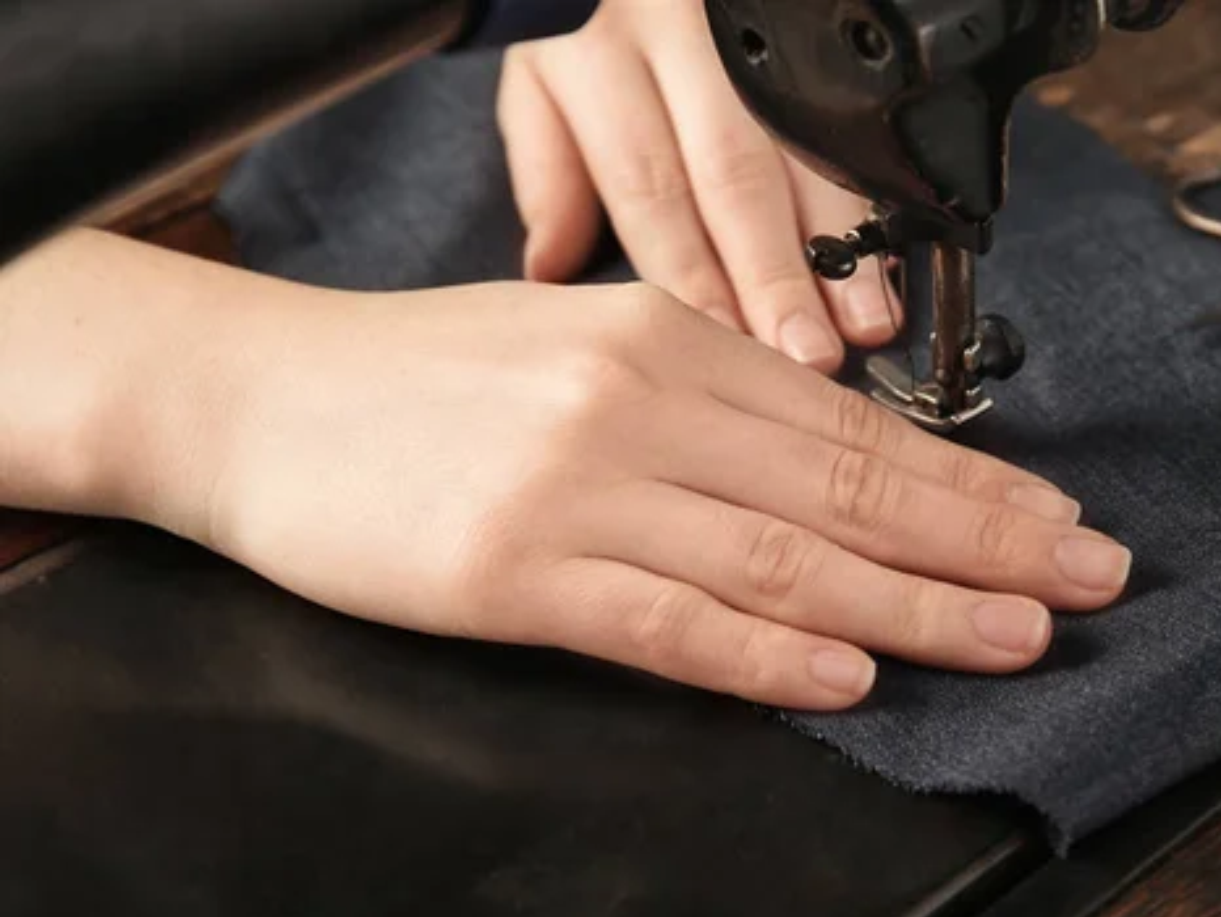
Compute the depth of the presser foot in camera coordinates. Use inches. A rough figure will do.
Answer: 22
